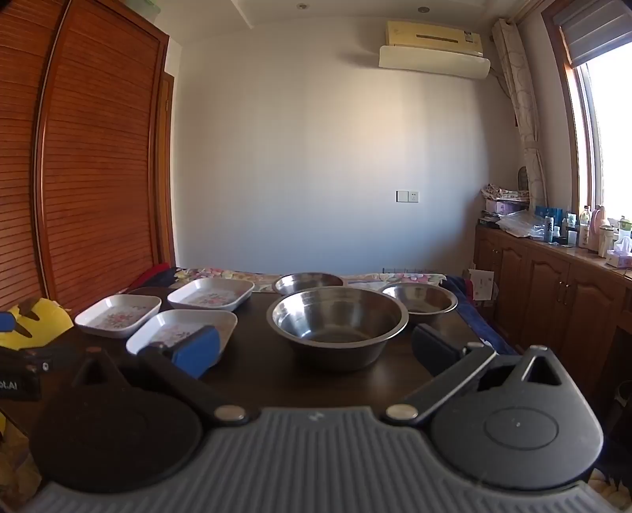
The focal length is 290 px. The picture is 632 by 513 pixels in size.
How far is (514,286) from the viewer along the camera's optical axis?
1541 mm

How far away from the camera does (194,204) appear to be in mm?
2354

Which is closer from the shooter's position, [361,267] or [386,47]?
[386,47]

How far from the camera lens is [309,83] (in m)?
2.065

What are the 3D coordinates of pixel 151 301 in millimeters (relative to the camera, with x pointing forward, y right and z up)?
(502, -322, -83)

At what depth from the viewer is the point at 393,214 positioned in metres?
2.219

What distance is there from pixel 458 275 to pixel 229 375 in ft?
7.612

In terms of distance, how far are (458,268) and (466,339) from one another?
208.8 centimetres

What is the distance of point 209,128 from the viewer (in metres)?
2.207

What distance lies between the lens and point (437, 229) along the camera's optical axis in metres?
2.203

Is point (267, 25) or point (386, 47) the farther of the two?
point (267, 25)

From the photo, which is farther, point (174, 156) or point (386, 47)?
point (174, 156)

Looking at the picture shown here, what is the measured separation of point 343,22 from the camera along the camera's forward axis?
1.907m

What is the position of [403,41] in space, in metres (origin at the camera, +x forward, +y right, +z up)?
(1.725, 0.666, 1.679)

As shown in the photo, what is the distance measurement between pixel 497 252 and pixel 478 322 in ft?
3.315

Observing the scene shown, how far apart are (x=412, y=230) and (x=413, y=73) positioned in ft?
4.350

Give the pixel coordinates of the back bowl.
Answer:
[308,282]

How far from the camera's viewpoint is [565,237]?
1.246 metres

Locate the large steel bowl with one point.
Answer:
(338, 322)
